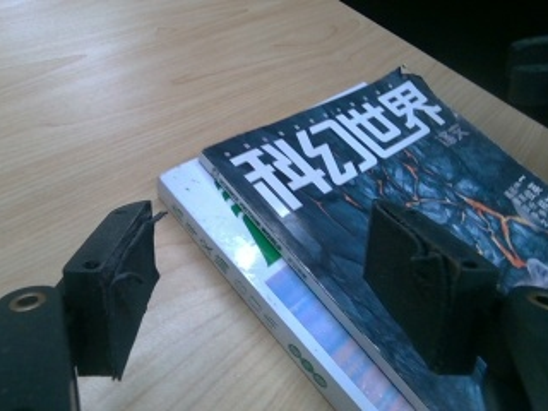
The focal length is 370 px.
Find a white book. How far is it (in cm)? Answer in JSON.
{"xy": [341, 372], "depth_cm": 14.4}
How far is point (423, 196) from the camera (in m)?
0.203
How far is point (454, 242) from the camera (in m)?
0.075
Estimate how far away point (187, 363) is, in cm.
14.8
